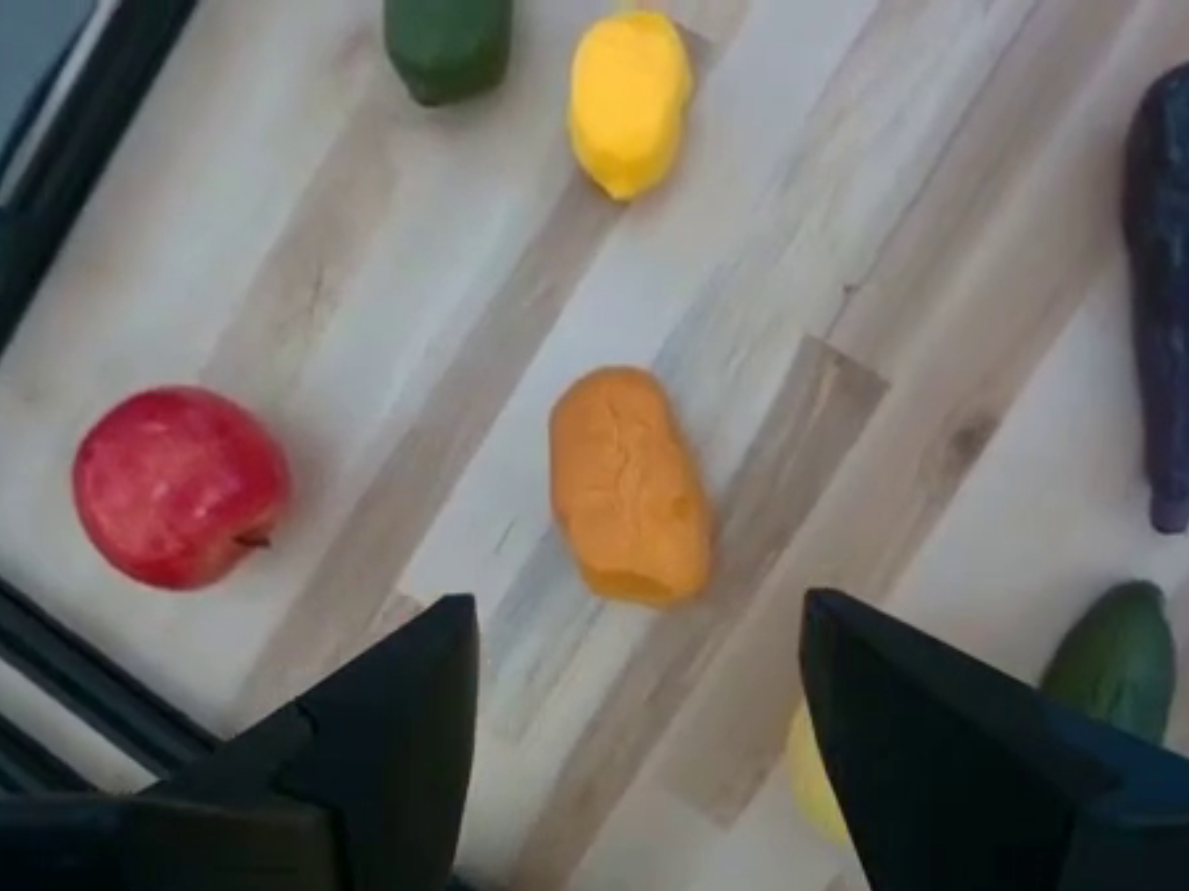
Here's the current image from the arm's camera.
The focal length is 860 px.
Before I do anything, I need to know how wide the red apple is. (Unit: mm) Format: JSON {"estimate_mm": 76}
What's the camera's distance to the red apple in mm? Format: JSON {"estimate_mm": 322}
